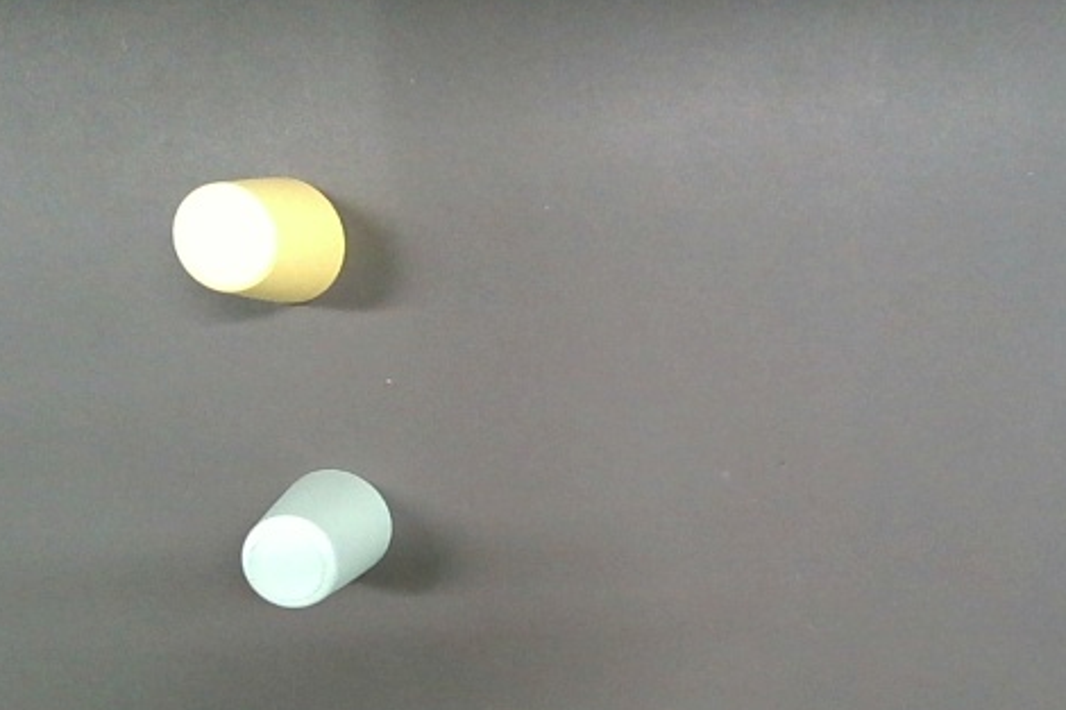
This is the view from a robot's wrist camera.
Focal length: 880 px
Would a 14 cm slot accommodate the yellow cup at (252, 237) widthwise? Yep
